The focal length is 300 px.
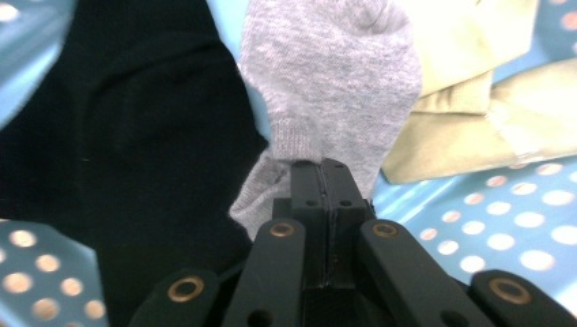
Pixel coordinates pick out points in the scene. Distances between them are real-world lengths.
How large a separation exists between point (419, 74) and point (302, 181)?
81mm

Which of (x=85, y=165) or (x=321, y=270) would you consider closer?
(x=321, y=270)

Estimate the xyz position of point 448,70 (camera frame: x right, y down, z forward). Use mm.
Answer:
(77, -45, 141)

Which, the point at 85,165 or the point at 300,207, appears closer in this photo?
the point at 300,207

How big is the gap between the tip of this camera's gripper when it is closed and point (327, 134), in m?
0.03

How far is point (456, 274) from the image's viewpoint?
122 mm

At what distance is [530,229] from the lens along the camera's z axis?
0.385 feet

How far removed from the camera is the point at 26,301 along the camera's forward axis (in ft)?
0.38

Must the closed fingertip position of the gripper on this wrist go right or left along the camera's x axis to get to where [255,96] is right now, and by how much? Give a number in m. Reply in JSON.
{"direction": "left", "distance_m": 0.026}

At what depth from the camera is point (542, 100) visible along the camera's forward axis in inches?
5.67

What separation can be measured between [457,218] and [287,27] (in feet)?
0.40

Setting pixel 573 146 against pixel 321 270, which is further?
pixel 573 146

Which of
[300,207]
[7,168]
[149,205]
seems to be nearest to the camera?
[300,207]

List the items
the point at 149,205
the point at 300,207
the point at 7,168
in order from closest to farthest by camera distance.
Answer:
1. the point at 300,207
2. the point at 7,168
3. the point at 149,205

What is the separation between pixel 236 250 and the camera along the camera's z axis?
0.16 meters

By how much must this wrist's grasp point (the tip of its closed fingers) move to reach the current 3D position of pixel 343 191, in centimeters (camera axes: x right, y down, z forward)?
(0.7, 0.1, -2.5)

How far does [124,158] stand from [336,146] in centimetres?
9.7

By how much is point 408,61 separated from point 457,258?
0.286ft

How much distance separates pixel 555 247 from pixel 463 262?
31 mm

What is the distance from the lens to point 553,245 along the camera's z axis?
0.11 meters

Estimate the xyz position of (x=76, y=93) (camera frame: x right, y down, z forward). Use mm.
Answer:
(-92, -31, 128)

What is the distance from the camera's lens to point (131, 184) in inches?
5.44

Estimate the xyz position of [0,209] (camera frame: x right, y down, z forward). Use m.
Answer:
(-0.115, 0.018, 0.117)

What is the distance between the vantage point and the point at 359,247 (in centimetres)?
7.2

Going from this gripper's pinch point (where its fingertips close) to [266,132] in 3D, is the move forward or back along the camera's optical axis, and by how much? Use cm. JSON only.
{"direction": "forward", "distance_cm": 3.5}

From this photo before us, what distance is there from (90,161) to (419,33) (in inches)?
6.42

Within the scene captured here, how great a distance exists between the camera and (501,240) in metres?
0.12
